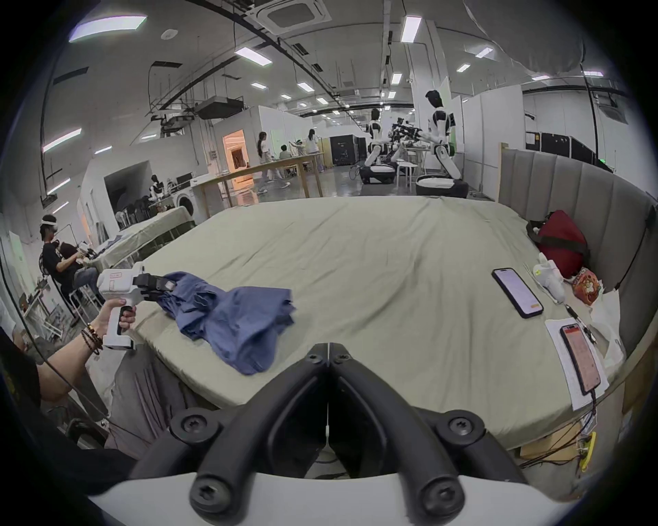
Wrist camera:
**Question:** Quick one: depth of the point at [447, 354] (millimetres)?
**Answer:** It's about 247 mm away.

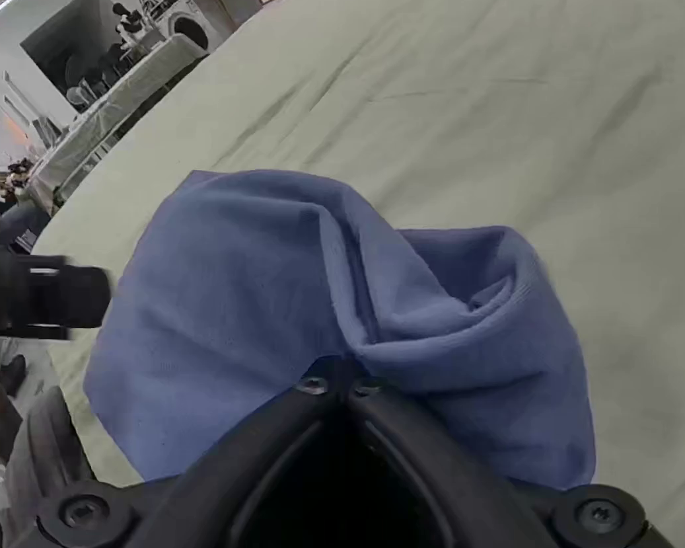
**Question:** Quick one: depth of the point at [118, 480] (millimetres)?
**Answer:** It's about 183 mm away.

